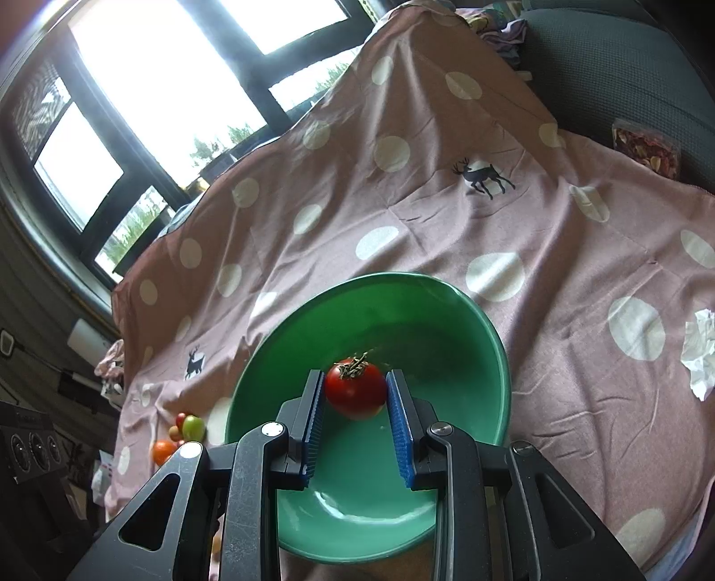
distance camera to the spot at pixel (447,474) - 6.2 centimetres
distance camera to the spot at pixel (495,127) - 33.7 centimetres
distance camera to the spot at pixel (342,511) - 17.6 centimetres
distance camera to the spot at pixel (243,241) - 53.4 centimetres
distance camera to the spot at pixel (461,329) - 18.6 centimetres
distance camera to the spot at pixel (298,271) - 43.8 centimetres
